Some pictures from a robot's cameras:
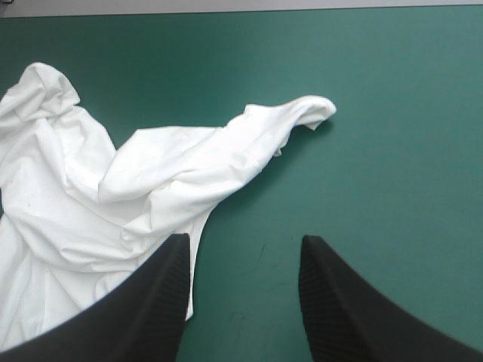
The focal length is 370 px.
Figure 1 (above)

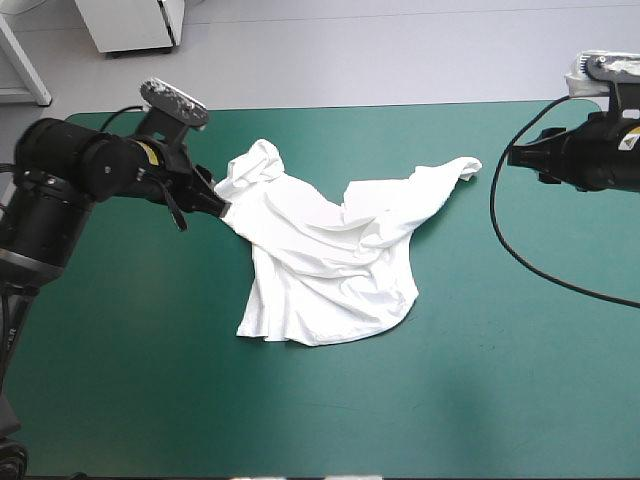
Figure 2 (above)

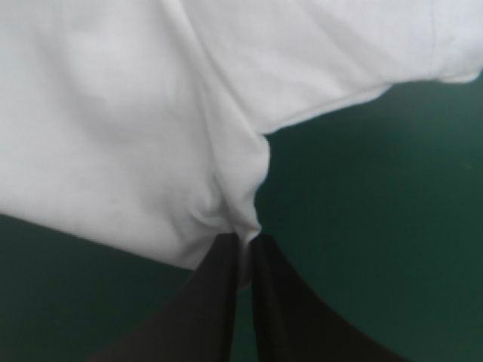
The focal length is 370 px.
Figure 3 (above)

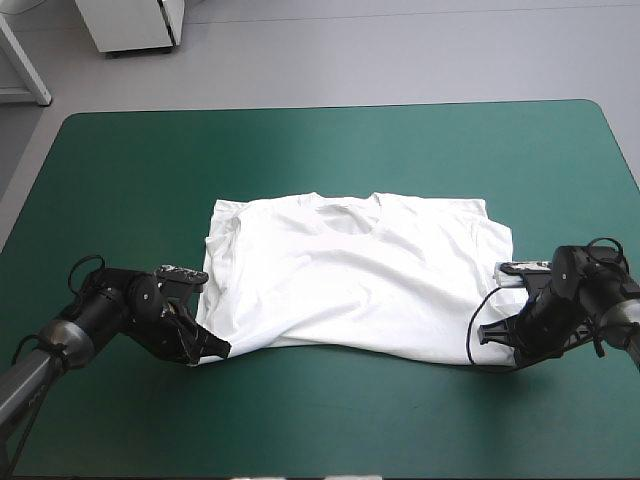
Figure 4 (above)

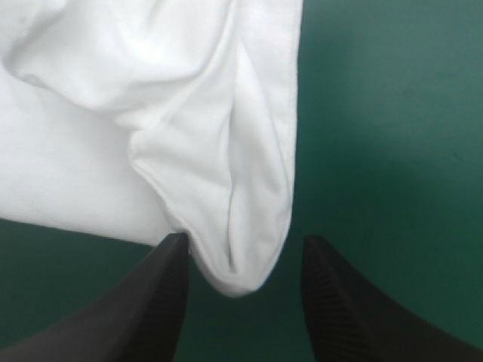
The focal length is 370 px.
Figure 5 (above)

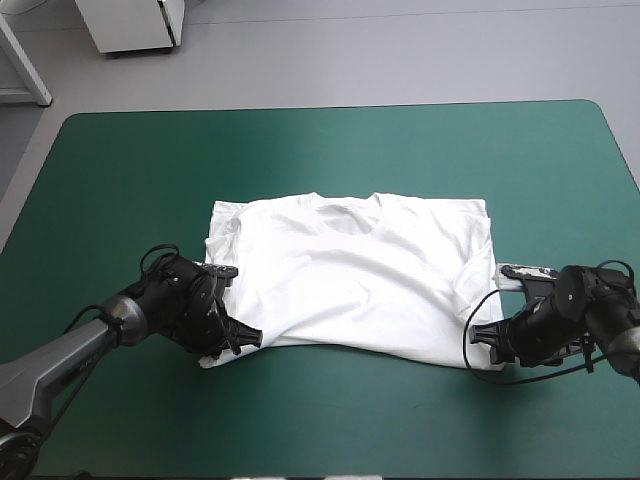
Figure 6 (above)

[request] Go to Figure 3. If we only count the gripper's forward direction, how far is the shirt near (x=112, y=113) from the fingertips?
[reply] 19 millimeters
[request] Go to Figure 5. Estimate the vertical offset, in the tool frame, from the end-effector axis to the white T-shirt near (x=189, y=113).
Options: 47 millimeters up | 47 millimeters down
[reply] 47 millimeters up
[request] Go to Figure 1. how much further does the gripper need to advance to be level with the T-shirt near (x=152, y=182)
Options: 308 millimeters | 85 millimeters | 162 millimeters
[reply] 308 millimeters
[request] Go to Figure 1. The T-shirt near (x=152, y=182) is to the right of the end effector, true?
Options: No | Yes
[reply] No
